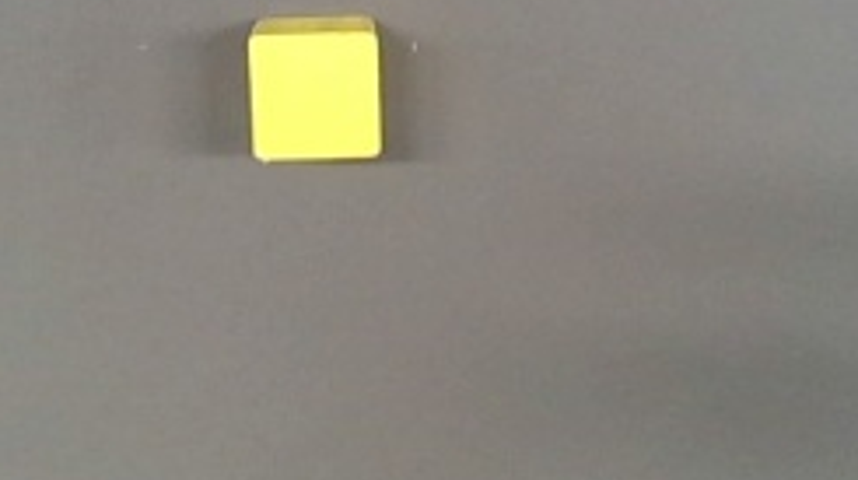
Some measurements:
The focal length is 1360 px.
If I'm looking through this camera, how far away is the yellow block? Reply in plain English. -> I'd estimate 520 millimeters.
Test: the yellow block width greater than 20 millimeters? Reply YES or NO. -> YES
